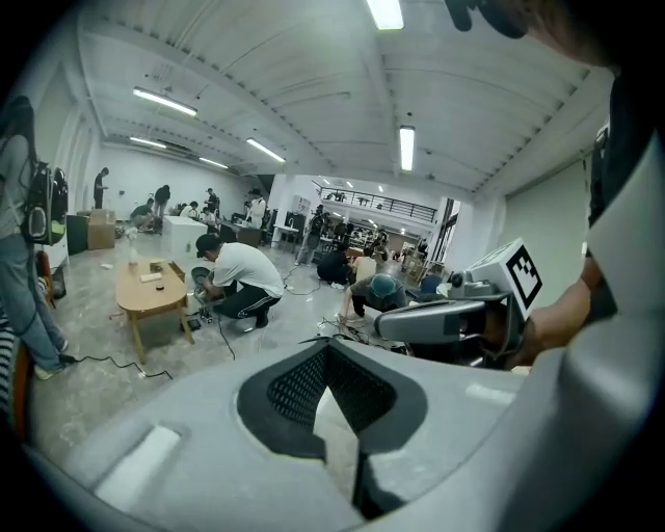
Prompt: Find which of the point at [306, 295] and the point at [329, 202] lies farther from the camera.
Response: point at [329, 202]

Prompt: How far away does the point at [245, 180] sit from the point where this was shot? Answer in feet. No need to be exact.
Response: 17

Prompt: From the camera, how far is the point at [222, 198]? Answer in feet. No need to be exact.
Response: 16

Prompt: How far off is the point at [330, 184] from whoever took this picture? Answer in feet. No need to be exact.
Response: 18

